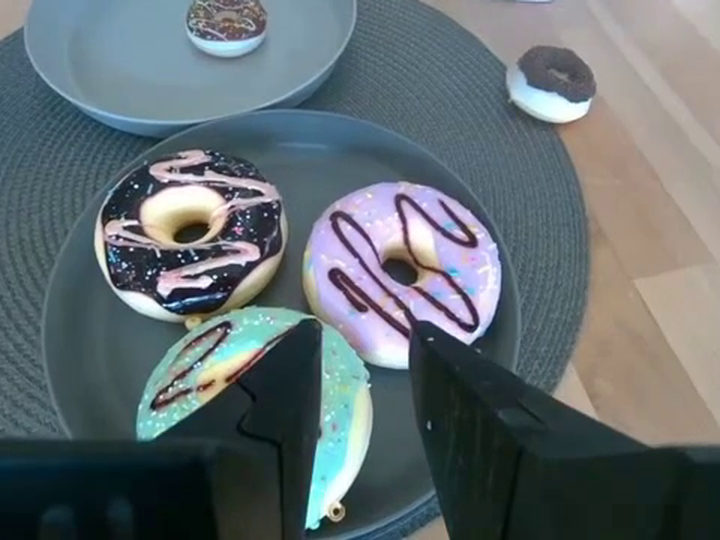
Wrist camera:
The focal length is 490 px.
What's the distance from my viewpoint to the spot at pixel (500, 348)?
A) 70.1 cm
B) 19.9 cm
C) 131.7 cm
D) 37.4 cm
B
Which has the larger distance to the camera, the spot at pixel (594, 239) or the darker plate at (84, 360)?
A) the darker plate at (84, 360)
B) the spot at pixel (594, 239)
B
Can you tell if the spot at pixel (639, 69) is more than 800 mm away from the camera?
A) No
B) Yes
A
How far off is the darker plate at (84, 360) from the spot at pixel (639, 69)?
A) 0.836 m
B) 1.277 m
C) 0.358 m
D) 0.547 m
C
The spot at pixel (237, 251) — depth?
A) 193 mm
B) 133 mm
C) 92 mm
A
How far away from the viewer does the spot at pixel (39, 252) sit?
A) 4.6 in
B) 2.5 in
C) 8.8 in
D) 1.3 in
C
